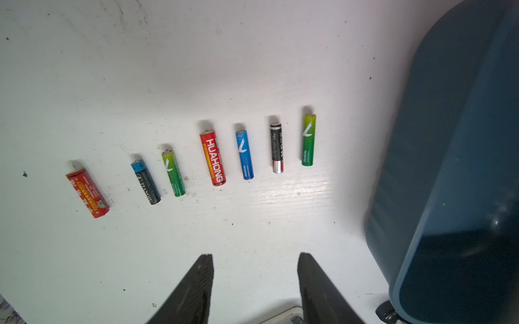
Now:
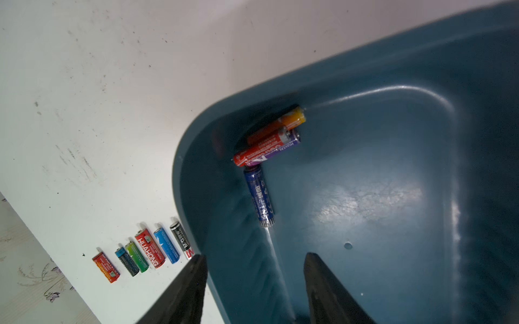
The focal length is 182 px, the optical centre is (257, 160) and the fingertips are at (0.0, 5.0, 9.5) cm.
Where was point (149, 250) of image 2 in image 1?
[217, 158]
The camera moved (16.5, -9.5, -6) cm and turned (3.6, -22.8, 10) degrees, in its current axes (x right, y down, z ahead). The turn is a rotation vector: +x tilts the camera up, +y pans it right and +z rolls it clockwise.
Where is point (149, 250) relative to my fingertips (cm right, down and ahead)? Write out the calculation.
In image 1: (217, 158)
Lens distortion: small
With the camera's turn undone = (217, 158) rotated by (-3.6, 22.8, -10) degrees = (291, 170)
Parallax in x = 291 − 149 = 142 px
Pixels from centre = 291 − 257 = 34 px
Depth = (focal length × move right − pixels from centre × move ahead) ÷ parallax = (182 × 16.5 − 34 × (-6)) ÷ 142 = (3003 − (-204)) ÷ 142 = 3207 ÷ 142 = 22.6 cm
Right of the camera ≈ -13.5 cm
Down from the camera ≈ 10.5 cm
From the fingertips = (right, down, depth) − fingertips = (-13.5, 10.5, 22.6) − (0.0, 5.0, 9.5) = (-13.5, 5.5, 13.1) cm
Is that point where the fingertips would close? no
